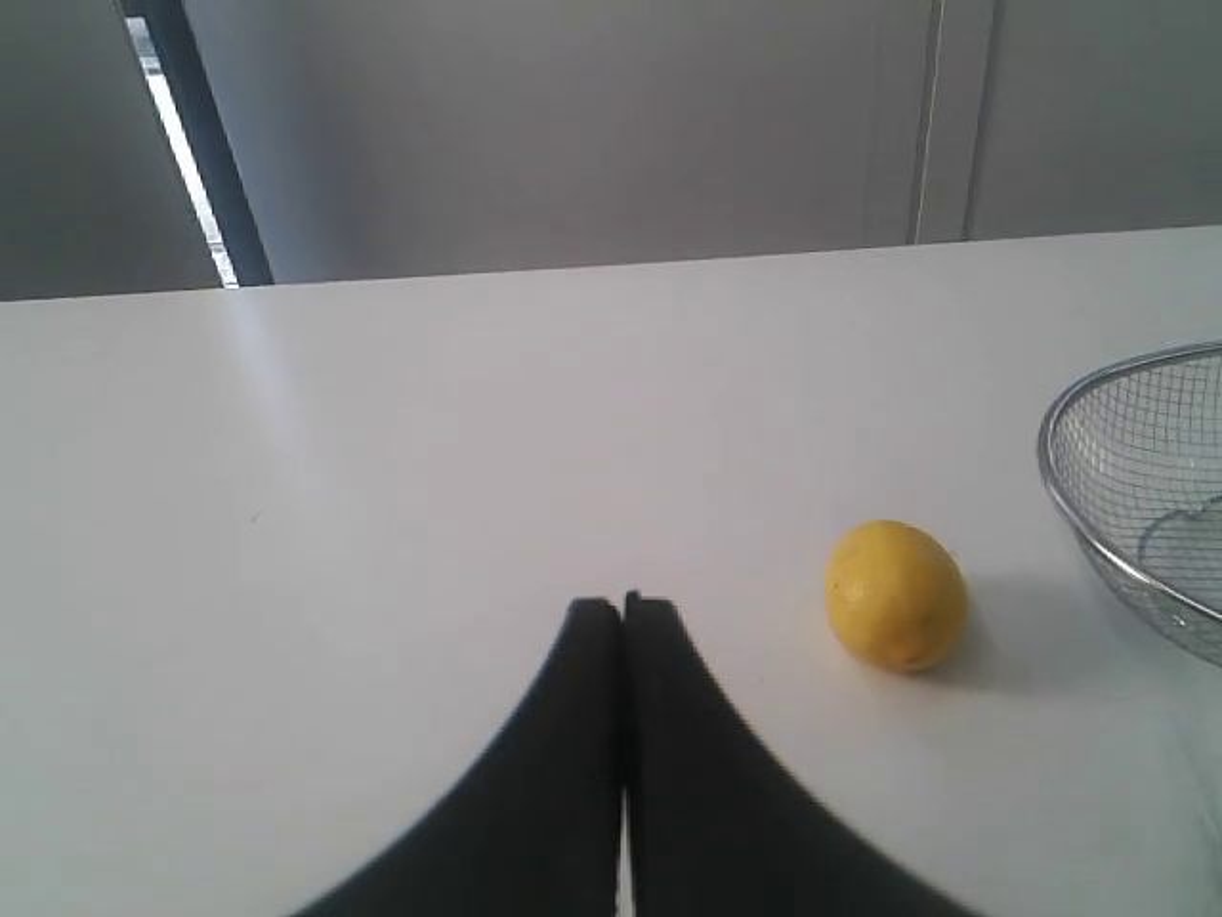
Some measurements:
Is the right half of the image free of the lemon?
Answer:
no
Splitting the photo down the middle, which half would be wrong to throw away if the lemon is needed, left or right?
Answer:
right
